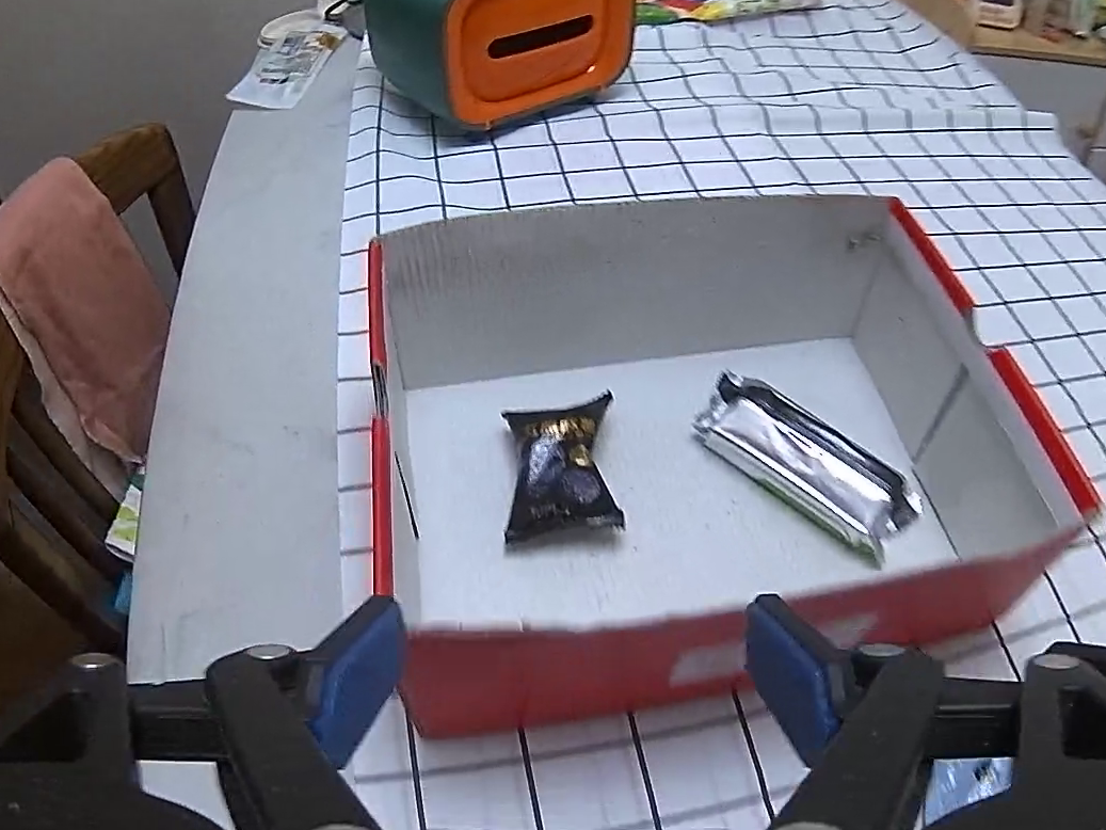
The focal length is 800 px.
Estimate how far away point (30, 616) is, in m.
1.163
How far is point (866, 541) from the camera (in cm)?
37.0
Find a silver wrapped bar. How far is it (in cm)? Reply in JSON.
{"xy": [803, 463], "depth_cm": 39.3}
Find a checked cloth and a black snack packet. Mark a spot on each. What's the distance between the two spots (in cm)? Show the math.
Checked cloth: pixel (797, 125), depth: about 65.1 cm
Black snack packet: pixel (563, 468), depth: about 37.6 cm
Gap in the image plane: about 34.6 cm
Depth gap = 65.1 - 37.6 = 27.5 cm
Straight-line distance = sqrt(gap in the image plane^2 + depth gap^2) = sqrt(34.6^2 + 27.5^2) = 44.2 cm
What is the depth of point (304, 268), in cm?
51.8
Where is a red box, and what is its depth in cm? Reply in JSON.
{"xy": [690, 653], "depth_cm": 27.3}
